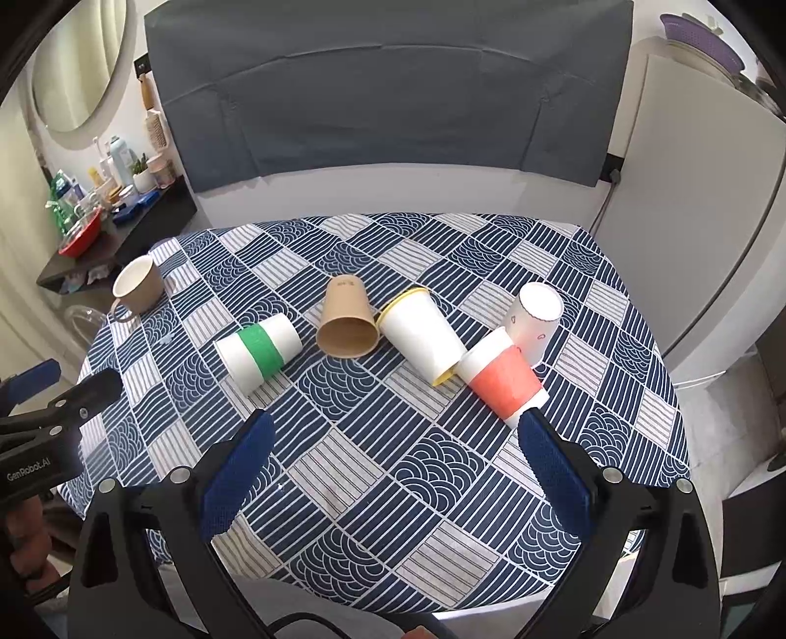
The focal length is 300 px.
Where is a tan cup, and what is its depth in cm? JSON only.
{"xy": [348, 331], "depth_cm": 35.3}
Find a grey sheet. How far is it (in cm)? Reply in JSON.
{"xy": [266, 87], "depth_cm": 46.9}
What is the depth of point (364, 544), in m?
0.227
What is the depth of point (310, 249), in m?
0.481
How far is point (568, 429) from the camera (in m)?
0.288
